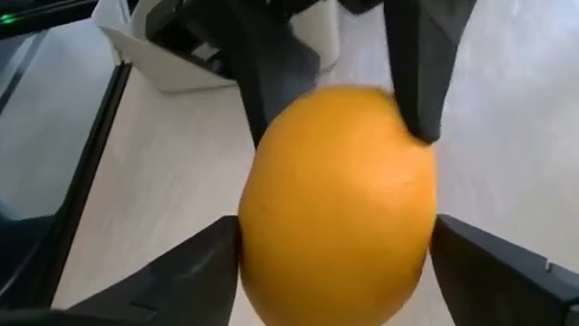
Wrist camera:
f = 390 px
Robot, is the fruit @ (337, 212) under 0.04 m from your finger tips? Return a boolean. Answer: true
